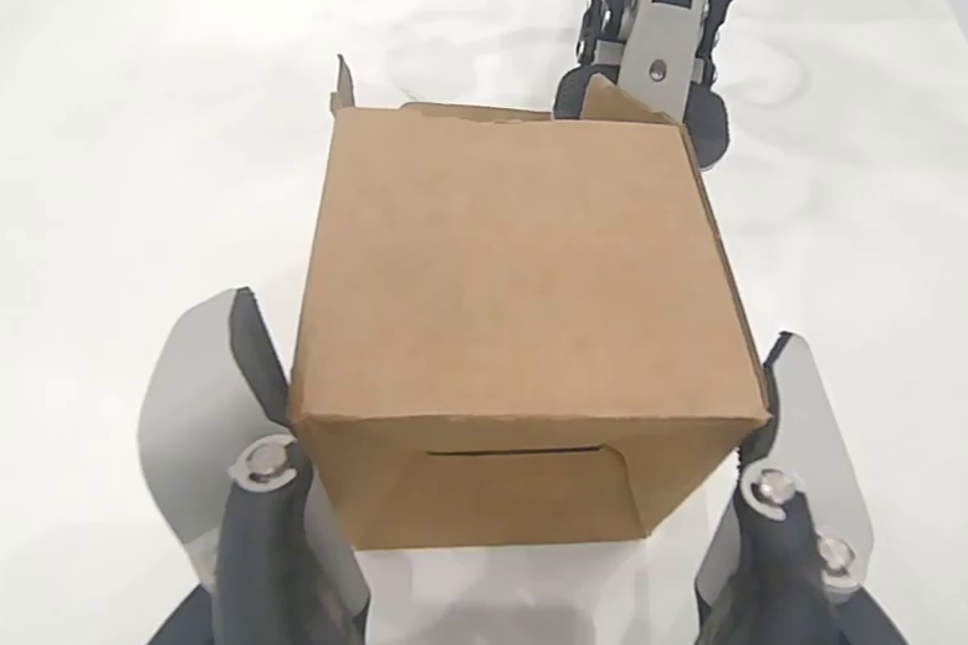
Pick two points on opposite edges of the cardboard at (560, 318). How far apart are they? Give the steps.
Physical span ≈ 7.9 cm
Opposite edges: (303, 303), (749, 330)
Span in the image = √((749 − 303)² + (330 − 303)²) = 447 px
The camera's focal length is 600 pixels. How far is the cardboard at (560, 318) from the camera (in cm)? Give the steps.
Depth = focal length × physical span / span in the image = 600 × 7.9 / 447 = 10.6 cm
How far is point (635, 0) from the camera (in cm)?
17.8
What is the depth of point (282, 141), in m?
0.242
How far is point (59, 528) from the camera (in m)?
0.151
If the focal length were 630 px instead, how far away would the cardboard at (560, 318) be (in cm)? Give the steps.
Depth = focal length × physical span / span in the image = 630 × 7.9 / 447 = 11.1 cm
